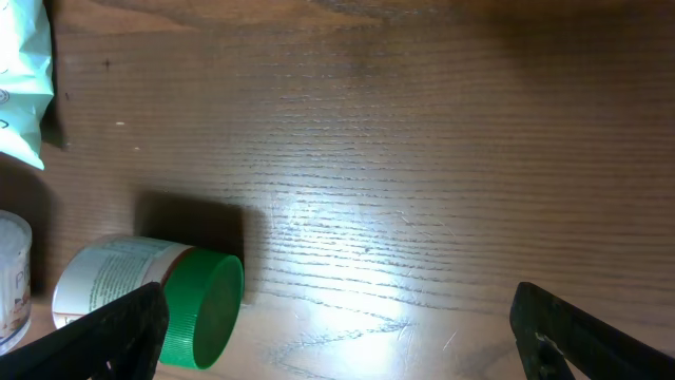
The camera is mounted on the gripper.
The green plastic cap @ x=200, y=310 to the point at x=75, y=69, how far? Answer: Looks like 166 mm.
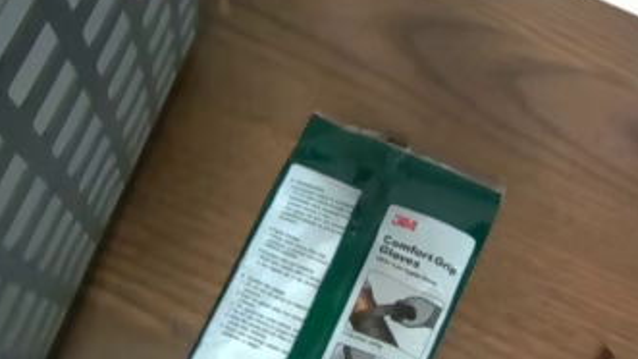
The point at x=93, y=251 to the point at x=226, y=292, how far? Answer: Looks like 79 mm.
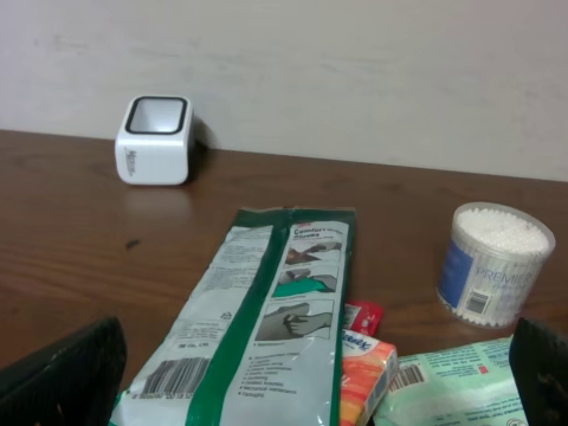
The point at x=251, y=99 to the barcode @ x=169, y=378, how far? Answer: Looks like 444 mm.
